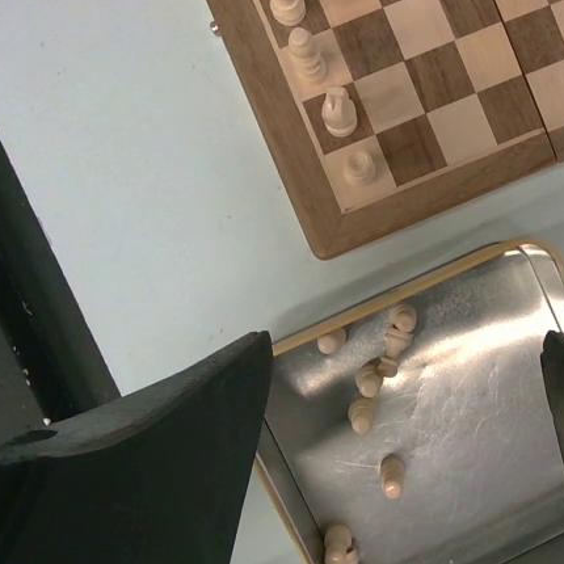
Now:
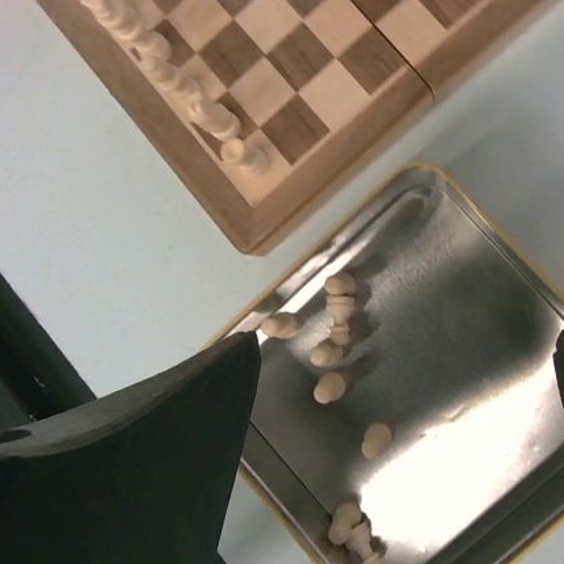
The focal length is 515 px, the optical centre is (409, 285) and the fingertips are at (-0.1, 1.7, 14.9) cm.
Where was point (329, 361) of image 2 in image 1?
[371, 389]
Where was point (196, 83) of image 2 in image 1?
[324, 62]
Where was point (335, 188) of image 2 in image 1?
[430, 221]
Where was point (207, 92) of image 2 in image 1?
[333, 76]
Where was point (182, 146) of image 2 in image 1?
[286, 122]
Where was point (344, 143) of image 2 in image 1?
[456, 182]
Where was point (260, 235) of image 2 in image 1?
[342, 246]
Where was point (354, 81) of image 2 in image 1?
[487, 124]
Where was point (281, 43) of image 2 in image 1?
[425, 55]
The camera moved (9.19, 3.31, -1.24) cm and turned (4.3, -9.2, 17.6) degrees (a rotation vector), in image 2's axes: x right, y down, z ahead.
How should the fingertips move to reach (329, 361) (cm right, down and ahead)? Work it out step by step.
In image 1: (371, 389)
Lens distortion: small
With the camera's turn undone = (371, 389) rotated by (-4.3, 9.2, -17.6) degrees = (493, 424)
Parallax in x = 493 - 329 = 164 px
Pixels from centre = 493 - 409 = 84 px
Depth = (focal length * move right - pixels from centre * move ahead) / parallax = (515 * 9.19 - 84 * (-1.24)) / 164 = (4732.85 - (-104.16)) / 164 = 4837.01 / 164 = 29.5 cm
Right of the camera = (x - centre x) * depth / focal length = (329 - 409) * 29.5 / 515 = -4.6 cm
Down from the camera = (y - centre y) * depth / focal length = (361 - 285) * 29.5 / 515 = 4.4 cm
From the fingertips = (right, down, depth) - fingertips = (-4.6, 4.4, 29.5) - (-0.1, 1.7, 14.9) = (-4.5, 2.7, 14.6) cm
Would closing now pinch that exact spot? no
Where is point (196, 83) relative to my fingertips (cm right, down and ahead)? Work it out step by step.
In image 1: (324, 62)
Lens distortion: small
With the camera's turn undone = (324, 62) rotated by (-4.3, 9.2, -17.6) degrees = (353, 132)
Parallax in x = 353 - 196 = 157 px
Pixels from centre = 353 - 409 = -56 px
Depth = (focal length * move right - pixels from centre * move ahead) / parallax = (515 * 9.19 - (-56) * (-1.24)) / 157 = (4732.85 - 69.44) / 157 = 4663.41 / 157 = 29.7 cm
Right of the camera ~ -12.5 cm
Down from the camera ~ -11.8 cm
From the fingertips = (right, down, depth) - fingertips = (-12.5, -11.8, 29.7) - (-0.1, 1.7, 14.9) = (-12.4, -13.5, 14.8) cm
Would closing now pinch that exact spot? no
